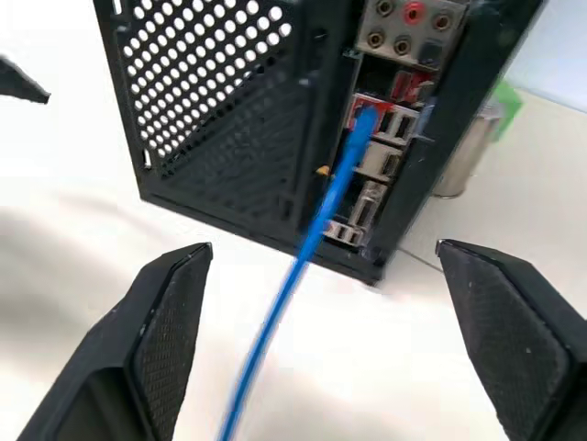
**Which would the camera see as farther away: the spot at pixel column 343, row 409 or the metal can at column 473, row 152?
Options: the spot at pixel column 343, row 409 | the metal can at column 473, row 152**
the metal can at column 473, row 152

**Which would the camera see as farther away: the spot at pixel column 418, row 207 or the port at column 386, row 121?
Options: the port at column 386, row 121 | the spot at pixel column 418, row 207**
the spot at pixel column 418, row 207

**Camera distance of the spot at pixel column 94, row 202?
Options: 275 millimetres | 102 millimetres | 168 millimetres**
275 millimetres

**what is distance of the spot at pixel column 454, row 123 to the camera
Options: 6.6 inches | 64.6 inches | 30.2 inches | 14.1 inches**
6.6 inches

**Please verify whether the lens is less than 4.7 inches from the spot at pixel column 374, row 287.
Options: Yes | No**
No

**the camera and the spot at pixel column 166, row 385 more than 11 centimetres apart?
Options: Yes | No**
No

